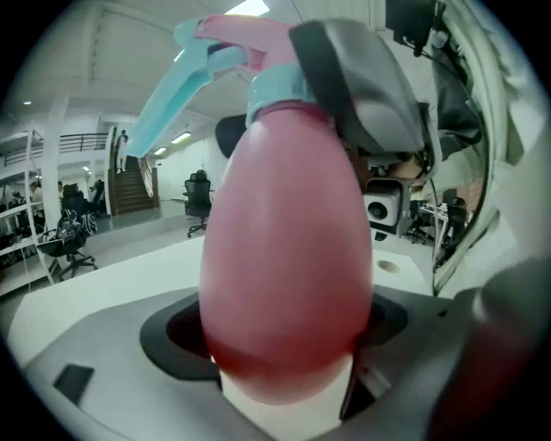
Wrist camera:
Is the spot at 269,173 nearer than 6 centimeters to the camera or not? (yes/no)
Yes.
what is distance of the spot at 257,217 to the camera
Approximately 4.5 centimeters.
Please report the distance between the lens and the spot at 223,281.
Approximately 4.5 centimeters.
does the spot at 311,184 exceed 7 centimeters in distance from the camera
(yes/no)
No.
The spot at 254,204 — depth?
Approximately 4.7 centimeters.
